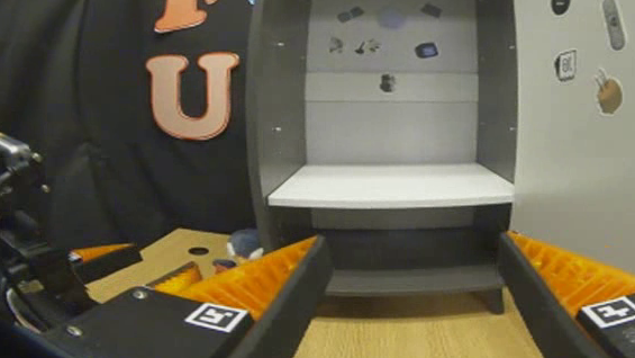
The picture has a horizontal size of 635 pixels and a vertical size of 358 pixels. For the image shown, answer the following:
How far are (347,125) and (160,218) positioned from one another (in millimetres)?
592

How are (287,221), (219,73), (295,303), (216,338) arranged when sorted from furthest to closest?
(219,73) → (287,221) → (295,303) → (216,338)

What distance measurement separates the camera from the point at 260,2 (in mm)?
258

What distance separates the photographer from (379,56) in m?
0.43

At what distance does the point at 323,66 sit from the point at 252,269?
0.38 m

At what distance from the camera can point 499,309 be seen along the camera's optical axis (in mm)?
359

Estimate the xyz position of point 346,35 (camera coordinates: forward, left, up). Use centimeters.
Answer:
(43.0, -3.3, 21.0)

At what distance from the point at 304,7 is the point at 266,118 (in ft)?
0.61

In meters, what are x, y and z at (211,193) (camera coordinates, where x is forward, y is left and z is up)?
(0.776, 0.235, -0.043)

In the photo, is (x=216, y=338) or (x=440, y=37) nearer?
(x=216, y=338)

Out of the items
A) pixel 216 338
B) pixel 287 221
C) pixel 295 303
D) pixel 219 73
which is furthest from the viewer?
pixel 219 73

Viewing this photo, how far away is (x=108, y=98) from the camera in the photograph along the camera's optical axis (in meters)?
0.74

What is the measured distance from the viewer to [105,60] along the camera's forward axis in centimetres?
72.3

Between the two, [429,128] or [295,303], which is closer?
[295,303]

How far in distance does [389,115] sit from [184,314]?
16.19 inches

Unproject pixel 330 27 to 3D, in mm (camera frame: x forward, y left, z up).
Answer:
(430, -11, 222)

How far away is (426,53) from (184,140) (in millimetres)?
556

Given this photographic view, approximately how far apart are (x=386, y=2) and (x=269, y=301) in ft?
1.46

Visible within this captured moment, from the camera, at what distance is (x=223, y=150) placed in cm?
74.1

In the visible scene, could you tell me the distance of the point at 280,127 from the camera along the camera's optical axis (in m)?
0.36

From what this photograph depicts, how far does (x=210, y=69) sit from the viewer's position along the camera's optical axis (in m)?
0.69

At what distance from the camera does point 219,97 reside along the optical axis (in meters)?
0.71
